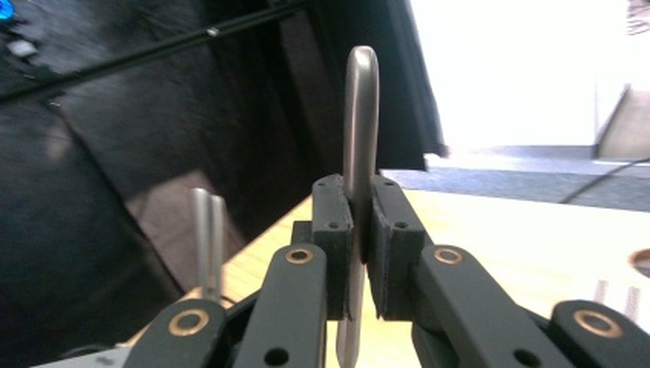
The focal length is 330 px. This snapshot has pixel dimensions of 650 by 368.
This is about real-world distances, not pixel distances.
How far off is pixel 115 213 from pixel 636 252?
4.227 feet

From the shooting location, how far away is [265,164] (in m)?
1.480

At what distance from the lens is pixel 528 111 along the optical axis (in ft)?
5.339

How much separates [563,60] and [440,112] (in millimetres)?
658

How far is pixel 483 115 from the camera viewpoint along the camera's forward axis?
1.796 meters

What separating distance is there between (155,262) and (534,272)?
1221 mm

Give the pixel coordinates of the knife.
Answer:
(361, 115)

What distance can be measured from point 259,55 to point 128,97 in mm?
543

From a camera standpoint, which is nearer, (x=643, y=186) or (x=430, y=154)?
(x=643, y=186)

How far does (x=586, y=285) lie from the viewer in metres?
0.326

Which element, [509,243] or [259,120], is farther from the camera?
[259,120]

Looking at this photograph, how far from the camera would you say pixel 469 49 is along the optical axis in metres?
1.668

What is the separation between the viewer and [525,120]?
5.438ft

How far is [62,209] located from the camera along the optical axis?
1.023 metres

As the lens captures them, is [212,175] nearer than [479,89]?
Yes

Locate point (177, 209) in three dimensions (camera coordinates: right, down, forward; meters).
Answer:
(-0.553, 0.097, 1.249)

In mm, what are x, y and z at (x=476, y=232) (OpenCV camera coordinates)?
(204, 66, 447)

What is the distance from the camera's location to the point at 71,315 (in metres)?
1.055
